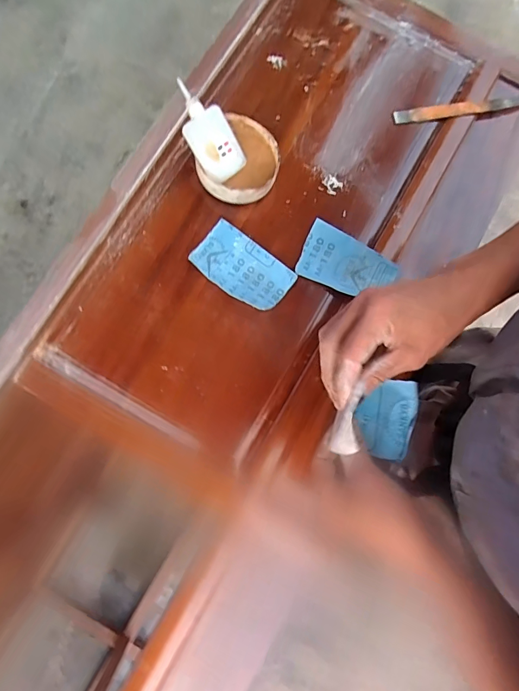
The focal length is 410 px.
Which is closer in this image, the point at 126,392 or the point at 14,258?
the point at 126,392

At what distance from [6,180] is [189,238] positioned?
5.364 feet

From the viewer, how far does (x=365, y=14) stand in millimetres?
607

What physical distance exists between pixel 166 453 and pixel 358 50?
596 millimetres

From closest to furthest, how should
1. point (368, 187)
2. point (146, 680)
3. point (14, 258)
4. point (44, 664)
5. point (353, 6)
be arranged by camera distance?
1. point (146, 680)
2. point (368, 187)
3. point (353, 6)
4. point (44, 664)
5. point (14, 258)

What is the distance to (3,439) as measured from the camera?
1.008 m

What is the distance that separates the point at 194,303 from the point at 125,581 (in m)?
1.195

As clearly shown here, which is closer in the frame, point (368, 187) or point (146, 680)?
point (146, 680)

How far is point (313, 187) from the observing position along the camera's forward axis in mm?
526

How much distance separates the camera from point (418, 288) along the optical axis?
1.131 ft

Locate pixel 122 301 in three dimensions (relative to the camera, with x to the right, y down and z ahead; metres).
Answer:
(-0.160, -0.051, 0.485)

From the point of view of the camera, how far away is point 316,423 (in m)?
0.471

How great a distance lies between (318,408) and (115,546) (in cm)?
111.5

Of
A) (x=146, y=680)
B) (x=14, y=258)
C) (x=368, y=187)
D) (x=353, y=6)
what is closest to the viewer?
(x=146, y=680)

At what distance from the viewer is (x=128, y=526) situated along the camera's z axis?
4.268 ft

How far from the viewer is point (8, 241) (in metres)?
1.593

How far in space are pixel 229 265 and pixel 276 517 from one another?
0.950ft

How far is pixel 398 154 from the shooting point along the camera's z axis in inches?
21.13

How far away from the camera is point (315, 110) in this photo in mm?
551

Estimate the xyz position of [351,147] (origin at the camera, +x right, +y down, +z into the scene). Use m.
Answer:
(0.120, -0.259, 0.541)

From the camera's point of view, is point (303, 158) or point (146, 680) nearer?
point (146, 680)

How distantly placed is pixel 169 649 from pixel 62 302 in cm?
39.3

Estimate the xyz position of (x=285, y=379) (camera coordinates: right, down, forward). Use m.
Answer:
(0.030, 0.039, 0.482)
